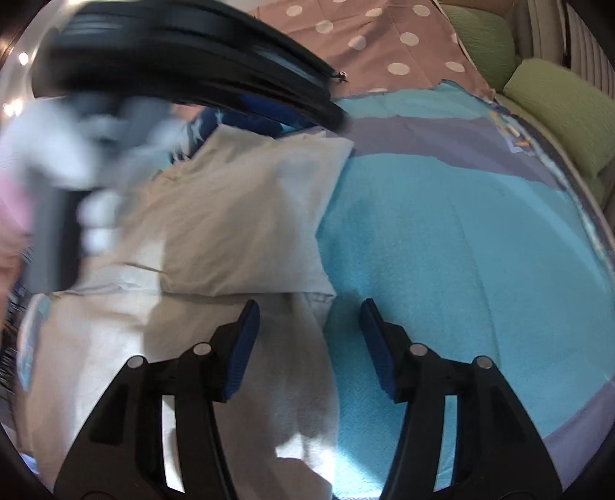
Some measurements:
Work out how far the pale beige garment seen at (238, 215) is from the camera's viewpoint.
about 0.174 meters
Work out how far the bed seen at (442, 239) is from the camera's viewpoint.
about 0.141 meters
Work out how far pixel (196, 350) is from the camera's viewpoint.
about 0.072 meters
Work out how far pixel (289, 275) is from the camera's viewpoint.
about 0.129 meters
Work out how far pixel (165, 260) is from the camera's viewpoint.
about 0.173 meters
